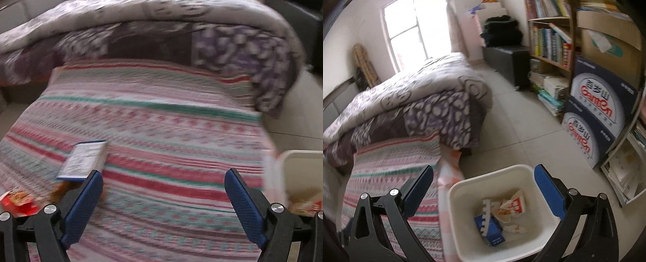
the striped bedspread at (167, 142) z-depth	11.7 inches
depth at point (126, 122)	13.2 inches
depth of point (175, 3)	17.8 inches
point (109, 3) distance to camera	21.2 inches
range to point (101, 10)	20.9 inches
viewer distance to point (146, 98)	14.5 inches
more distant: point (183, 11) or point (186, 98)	point (183, 11)
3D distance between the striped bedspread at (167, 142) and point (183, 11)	16.1 inches
